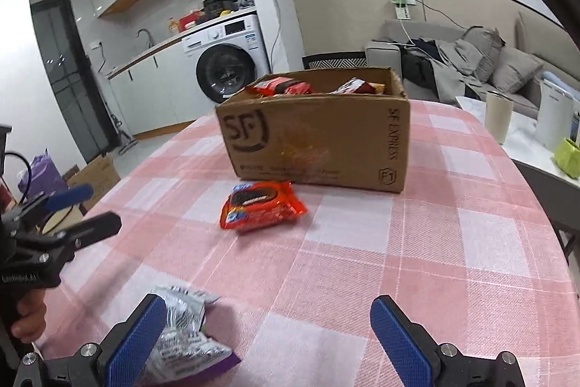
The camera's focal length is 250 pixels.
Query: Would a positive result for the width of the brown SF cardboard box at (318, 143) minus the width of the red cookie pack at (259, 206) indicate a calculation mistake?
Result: no
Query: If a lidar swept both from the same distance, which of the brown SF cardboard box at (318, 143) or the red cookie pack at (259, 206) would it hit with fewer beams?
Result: the red cookie pack
